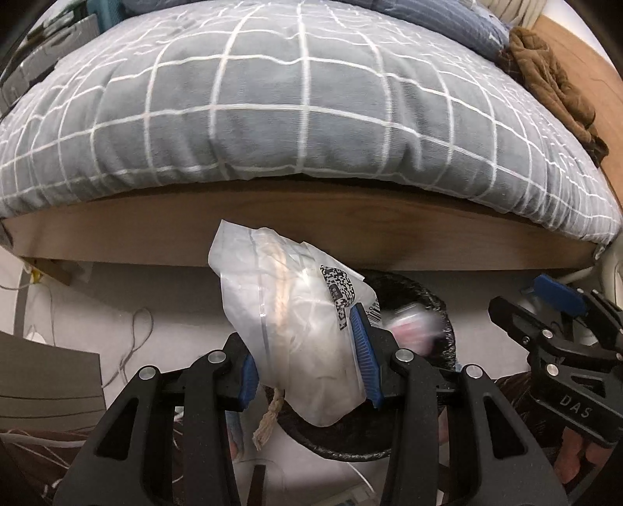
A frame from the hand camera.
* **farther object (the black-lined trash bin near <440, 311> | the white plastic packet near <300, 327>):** black-lined trash bin
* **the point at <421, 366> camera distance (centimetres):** 6.9
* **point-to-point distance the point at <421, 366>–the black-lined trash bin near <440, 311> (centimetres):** 30.2
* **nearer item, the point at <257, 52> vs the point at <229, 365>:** point at <229, 365>
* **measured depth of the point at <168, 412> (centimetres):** 5.9
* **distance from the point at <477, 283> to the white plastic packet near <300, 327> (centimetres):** 78.0
